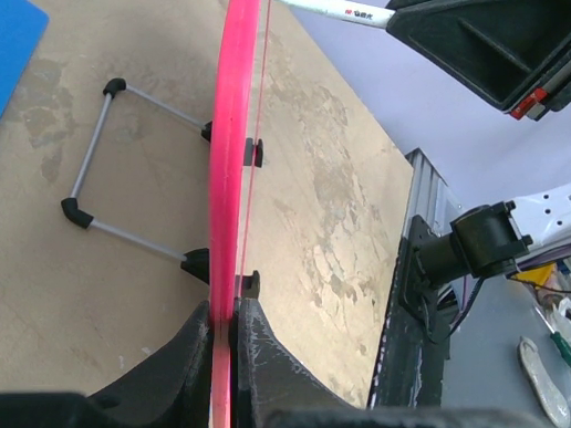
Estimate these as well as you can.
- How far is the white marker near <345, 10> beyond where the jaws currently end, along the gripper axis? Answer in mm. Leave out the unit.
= 171
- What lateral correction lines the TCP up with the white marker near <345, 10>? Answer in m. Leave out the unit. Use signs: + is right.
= 0.05
